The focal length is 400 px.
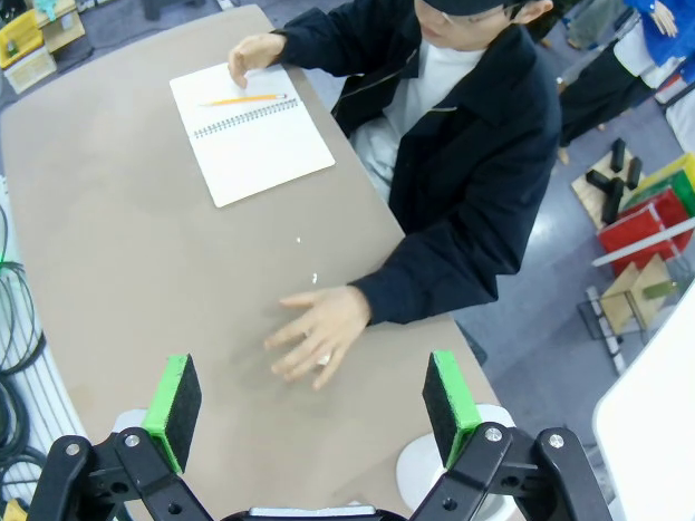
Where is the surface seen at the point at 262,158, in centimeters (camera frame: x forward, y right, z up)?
(64.8, -13.9, 16.7)

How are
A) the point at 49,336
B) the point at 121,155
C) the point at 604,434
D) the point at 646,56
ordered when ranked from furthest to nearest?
the point at 646,56
the point at 604,434
the point at 121,155
the point at 49,336

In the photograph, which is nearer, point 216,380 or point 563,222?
point 216,380

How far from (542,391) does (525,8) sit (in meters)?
1.64

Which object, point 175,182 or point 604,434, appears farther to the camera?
point 604,434

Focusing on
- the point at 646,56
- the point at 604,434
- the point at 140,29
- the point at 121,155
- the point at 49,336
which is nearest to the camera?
the point at 49,336

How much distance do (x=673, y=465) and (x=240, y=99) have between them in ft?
4.26

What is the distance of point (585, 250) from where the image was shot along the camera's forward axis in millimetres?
1896

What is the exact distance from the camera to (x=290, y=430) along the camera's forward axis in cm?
54.7

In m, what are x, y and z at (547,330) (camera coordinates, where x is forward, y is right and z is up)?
(1.707, 0.922, -0.321)

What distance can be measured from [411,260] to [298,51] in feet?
1.41

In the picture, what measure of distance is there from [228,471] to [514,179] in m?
0.60

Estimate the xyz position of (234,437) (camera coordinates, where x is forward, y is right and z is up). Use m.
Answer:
(0.527, -0.160, -0.252)

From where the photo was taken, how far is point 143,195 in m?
0.59

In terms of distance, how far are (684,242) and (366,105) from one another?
1.78 meters

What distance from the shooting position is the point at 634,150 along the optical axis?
2.29 meters

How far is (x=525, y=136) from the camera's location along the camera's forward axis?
543 millimetres

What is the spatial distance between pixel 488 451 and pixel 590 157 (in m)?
2.58

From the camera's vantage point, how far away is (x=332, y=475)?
0.54 m

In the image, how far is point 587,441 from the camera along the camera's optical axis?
1.60 m

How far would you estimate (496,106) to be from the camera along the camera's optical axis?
1.825 ft

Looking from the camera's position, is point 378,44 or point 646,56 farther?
point 646,56

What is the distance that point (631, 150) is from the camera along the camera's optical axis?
2.28 metres
